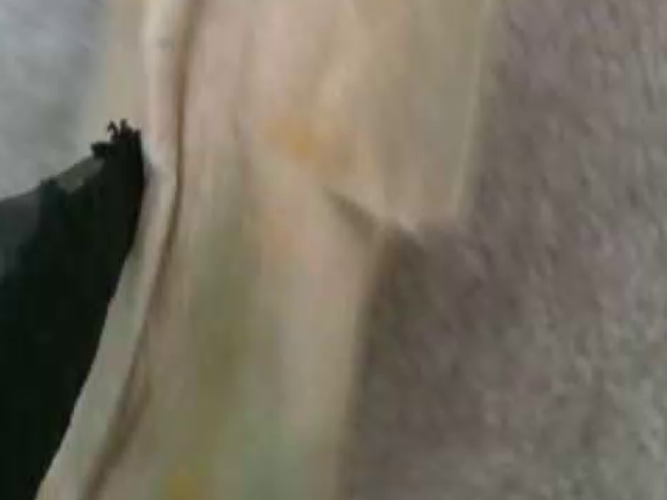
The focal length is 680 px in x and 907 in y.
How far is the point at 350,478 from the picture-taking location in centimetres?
15.7

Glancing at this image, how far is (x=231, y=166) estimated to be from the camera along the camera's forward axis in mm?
154

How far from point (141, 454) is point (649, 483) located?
0.376 feet

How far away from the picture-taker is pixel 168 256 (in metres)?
0.15

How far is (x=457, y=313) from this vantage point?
157 mm

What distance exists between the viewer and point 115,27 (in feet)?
0.51

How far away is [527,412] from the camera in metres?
0.16

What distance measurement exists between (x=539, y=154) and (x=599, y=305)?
0.098 feet

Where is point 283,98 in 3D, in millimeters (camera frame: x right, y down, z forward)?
(-11, -26, 154)

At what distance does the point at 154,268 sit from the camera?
0.15 meters

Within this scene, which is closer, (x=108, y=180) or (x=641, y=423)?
(x=108, y=180)

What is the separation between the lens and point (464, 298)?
6.16 inches

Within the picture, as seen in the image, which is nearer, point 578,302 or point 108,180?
point 108,180

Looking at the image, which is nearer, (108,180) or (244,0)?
(108,180)

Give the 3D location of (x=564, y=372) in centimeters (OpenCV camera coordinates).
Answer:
(5.3, 2.1, 15.6)

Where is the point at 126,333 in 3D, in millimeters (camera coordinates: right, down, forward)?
(-45, 13, 153)

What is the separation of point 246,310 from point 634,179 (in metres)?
0.09

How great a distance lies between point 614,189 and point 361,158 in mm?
60

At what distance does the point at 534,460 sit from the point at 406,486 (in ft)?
0.10

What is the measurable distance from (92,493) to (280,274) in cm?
5.3

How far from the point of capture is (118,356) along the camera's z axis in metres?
0.15
